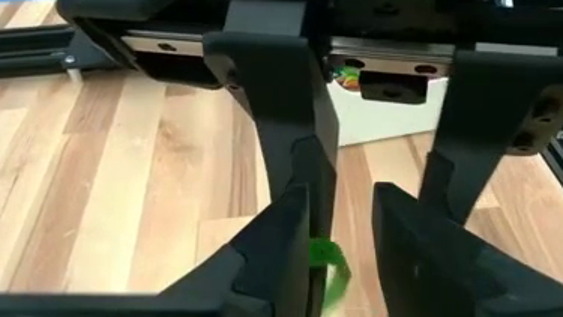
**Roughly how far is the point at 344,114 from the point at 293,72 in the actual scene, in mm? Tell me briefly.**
Best guess: 321 millimeters.

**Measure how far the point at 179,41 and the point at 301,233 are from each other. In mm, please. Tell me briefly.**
91 millimeters or so.

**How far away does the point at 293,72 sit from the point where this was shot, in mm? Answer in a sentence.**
The point at 293,72 sits about 117 millimeters away.

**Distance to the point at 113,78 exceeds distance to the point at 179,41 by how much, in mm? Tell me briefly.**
357 millimeters.

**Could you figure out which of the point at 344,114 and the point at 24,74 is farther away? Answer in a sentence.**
The point at 24,74 lies farther out.

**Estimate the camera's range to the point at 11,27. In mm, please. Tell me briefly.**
Roughly 602 millimeters from the viewpoint.

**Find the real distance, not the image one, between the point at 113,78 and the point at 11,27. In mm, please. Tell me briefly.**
Roughly 202 millimeters in a straight line.

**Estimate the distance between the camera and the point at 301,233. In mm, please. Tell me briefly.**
Close to 83 millimeters.

